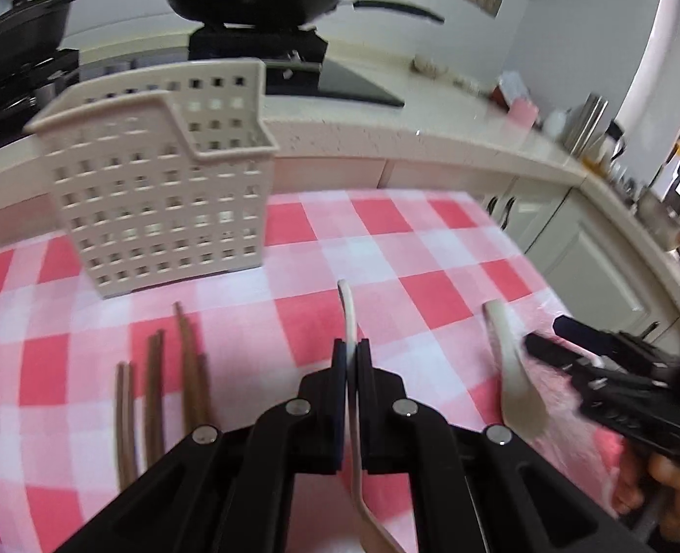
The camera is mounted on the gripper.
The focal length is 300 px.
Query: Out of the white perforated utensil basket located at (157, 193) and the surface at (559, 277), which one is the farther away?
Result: That's the surface at (559, 277).
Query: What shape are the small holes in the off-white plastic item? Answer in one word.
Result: Square
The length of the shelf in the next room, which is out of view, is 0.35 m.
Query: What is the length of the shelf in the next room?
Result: The shelf in the next room is 0.35 m long.
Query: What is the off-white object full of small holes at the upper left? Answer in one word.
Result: Basket
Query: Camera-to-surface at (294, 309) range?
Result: It's about 223mm away.
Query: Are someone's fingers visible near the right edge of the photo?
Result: Yes, some fingers are visible at the lower right edge.
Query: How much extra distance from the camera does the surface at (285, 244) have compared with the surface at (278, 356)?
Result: It's 71mm farther away.
